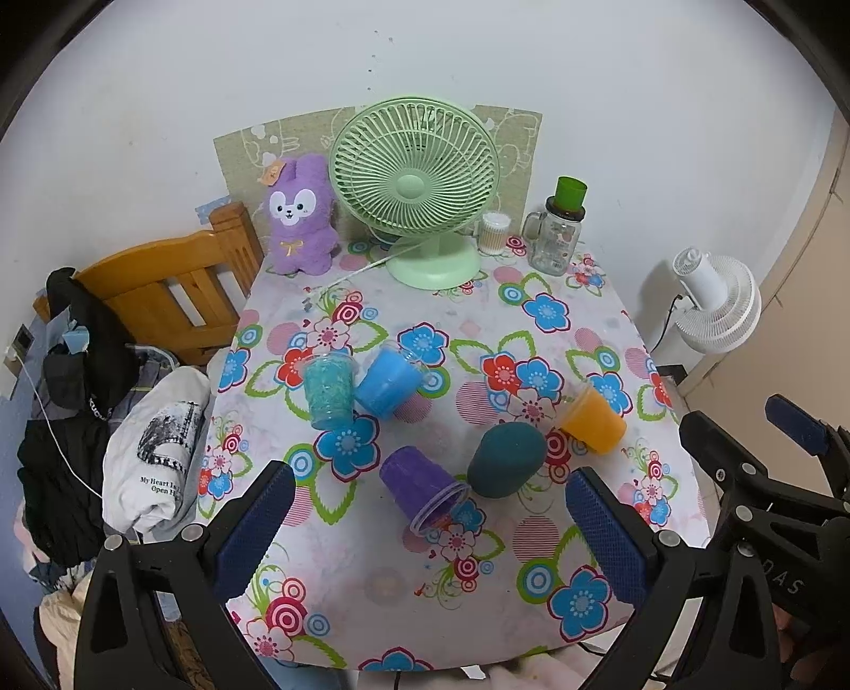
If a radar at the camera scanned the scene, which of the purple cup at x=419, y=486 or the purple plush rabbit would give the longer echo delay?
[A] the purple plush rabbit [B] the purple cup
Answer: A
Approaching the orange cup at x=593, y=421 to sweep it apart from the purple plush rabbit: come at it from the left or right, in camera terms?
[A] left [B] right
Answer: A
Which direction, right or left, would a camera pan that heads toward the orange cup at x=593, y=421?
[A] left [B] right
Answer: B
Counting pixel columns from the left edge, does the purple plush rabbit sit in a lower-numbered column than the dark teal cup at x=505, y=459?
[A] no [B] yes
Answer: B
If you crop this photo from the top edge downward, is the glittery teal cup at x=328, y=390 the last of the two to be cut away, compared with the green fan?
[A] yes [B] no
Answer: A
